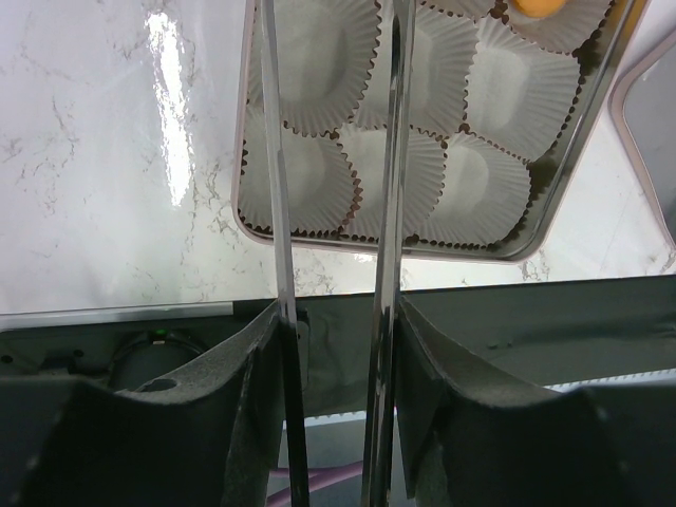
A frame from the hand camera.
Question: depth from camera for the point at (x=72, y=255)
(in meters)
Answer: 0.245 meters

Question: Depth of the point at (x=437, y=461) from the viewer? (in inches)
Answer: 2.8 inches

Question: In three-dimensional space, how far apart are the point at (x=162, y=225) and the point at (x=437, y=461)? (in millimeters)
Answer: 225 millimeters

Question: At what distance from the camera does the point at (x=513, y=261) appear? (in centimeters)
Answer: 24.9 centimeters

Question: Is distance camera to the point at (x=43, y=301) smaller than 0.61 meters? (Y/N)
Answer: Y

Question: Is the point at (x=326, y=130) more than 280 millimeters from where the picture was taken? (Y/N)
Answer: N

